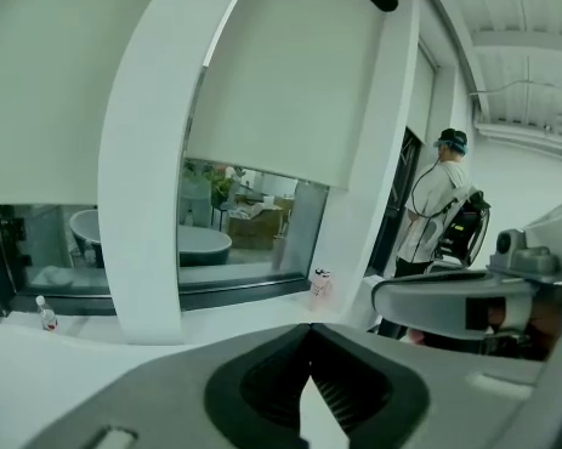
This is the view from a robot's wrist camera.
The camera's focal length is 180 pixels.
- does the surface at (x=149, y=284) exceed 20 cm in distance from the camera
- Yes
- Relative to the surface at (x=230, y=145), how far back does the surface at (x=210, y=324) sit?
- 15.6 cm
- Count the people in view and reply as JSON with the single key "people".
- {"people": 1}
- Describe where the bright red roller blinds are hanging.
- The blinds hanging over the windows are pale, not bright red.
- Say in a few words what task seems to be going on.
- Unclear; the gripper isn't holding anything visible.
